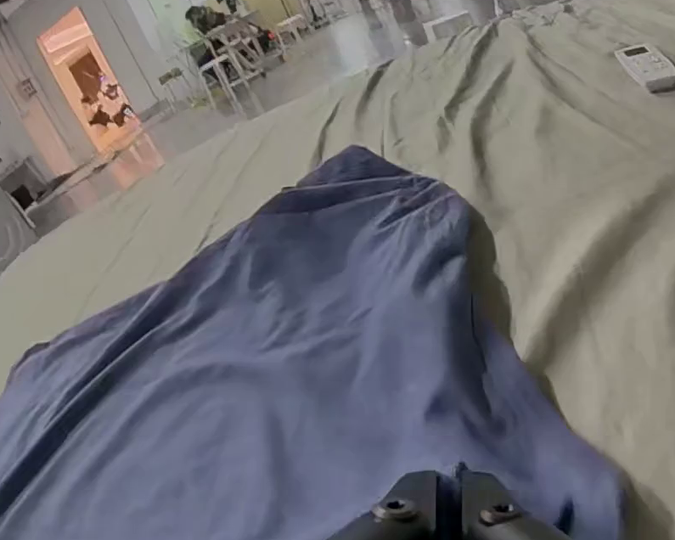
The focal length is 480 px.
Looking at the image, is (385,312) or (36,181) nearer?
(385,312)

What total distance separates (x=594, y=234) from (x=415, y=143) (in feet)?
0.976

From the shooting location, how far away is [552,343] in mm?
249

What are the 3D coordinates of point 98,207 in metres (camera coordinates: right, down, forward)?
(-0.644, -0.161, 1.198)

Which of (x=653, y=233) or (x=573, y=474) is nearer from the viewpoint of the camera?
(x=573, y=474)

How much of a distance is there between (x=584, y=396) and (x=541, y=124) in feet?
1.088

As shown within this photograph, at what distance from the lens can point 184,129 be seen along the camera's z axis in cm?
504.3

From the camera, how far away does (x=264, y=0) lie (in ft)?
21.521

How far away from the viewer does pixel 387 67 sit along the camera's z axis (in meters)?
0.920

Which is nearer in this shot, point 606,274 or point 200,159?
point 606,274

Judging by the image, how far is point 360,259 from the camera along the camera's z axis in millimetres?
395

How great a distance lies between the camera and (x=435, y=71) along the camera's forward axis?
0.755 m

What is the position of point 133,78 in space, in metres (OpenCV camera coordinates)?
(-3.245, -2.855, 6.751)

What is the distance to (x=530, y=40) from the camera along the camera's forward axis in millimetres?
697

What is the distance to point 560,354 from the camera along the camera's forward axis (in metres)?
0.241

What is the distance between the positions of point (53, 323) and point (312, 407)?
1.891 ft

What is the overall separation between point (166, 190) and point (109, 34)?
7192mm

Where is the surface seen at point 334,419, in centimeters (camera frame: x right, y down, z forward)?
(-0.4, 8.9, 28.4)

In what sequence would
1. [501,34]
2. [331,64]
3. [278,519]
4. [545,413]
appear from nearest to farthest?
[545,413], [278,519], [501,34], [331,64]

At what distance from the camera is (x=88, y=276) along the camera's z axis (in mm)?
760

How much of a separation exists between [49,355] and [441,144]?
1.843 ft

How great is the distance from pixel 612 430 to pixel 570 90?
1.421 feet

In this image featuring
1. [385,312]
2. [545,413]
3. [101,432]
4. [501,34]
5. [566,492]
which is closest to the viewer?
[566,492]
